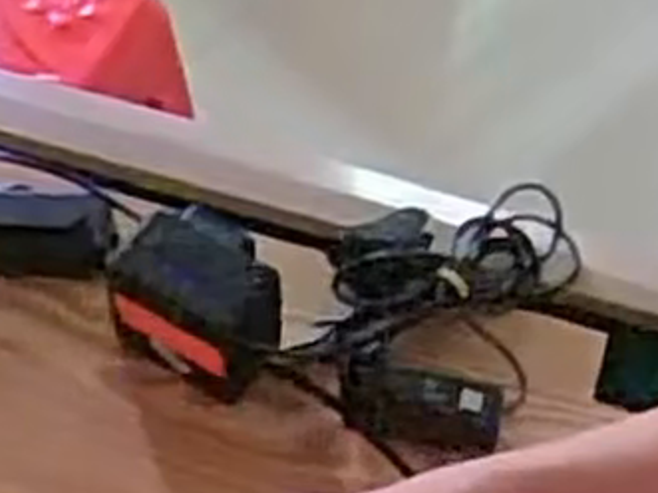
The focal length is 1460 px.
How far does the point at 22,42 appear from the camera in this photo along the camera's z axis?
108.5 centimetres

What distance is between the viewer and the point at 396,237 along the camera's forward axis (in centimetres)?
77.5

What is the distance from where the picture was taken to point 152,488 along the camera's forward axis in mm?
698

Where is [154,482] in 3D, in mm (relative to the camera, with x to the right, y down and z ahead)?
(-85, 114, 700)

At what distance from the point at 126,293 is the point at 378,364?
127 millimetres

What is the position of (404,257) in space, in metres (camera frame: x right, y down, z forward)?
(0.037, 0.006, 0.746)

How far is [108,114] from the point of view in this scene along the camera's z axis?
33.08 inches

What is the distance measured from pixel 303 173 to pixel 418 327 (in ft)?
0.447

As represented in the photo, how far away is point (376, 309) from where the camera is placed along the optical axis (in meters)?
0.722

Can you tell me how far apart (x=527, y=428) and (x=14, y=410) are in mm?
252

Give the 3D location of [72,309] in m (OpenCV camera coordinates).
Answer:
(-0.132, 0.032, 0.743)

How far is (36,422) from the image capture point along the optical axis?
2.329ft

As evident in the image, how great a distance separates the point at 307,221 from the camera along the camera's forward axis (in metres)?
0.794

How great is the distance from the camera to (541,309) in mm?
769

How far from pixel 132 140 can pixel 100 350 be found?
14.5 centimetres

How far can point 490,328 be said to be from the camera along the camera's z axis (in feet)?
2.473
